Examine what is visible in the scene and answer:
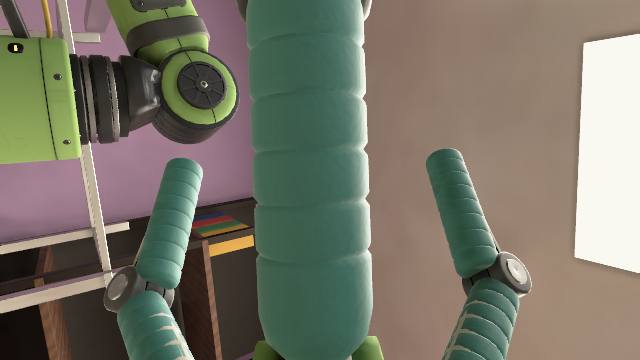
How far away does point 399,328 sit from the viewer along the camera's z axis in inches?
74.33

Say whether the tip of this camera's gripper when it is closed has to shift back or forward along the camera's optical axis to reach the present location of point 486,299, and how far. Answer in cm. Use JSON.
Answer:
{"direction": "back", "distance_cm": 2.0}

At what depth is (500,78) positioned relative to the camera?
127.2cm

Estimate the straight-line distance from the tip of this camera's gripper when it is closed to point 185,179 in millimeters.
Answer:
53

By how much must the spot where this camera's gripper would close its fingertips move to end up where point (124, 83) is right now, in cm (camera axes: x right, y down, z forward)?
(-13.3, -4.2, 14.3)

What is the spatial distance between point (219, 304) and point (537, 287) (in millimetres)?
1659

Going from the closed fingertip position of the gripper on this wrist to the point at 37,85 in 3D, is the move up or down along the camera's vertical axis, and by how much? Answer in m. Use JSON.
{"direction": "up", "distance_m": 0.032}

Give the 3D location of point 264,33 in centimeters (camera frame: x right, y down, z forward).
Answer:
(-0.6, -1.6, 4.2)

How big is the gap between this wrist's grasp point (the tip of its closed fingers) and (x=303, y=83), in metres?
0.091

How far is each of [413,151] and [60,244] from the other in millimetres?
1646

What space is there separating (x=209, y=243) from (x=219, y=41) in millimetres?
1178

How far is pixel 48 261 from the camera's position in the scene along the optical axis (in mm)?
1506

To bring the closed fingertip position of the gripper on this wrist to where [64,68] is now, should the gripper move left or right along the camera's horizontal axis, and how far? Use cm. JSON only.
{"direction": "left", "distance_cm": 15.7}

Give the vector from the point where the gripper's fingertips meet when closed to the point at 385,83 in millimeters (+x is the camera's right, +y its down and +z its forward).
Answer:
(290, -398, 1591)

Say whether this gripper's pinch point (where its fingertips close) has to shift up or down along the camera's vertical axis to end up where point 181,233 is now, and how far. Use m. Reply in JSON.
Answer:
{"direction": "down", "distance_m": 0.043}

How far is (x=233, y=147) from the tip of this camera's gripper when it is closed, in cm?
217.9

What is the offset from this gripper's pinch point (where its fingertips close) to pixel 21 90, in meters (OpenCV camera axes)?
(-0.174, -0.028, 0.102)

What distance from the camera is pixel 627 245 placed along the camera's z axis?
3.377 ft

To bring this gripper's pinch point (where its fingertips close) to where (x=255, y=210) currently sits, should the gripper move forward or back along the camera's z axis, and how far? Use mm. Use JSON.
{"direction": "back", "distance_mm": 85}

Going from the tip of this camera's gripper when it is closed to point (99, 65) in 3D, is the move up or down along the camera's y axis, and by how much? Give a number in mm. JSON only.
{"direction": "up", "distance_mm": 53}
